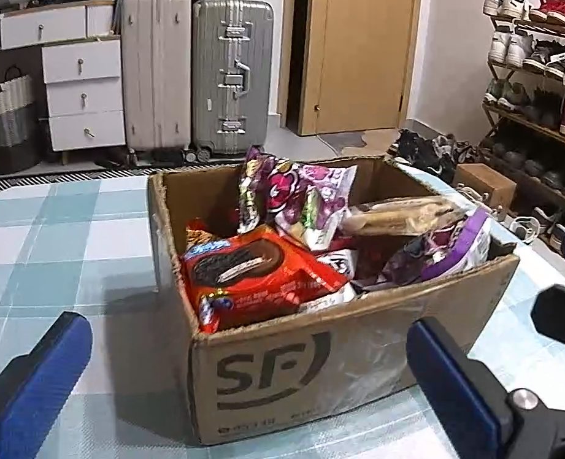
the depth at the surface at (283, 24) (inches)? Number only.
95.5
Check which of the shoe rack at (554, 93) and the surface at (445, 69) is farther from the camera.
surface at (445, 69)
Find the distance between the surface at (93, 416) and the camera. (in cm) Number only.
25.7
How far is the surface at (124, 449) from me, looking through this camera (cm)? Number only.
23.8
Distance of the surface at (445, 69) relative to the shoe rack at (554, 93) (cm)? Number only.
117.8
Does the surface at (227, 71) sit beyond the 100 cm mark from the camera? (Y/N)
Y.
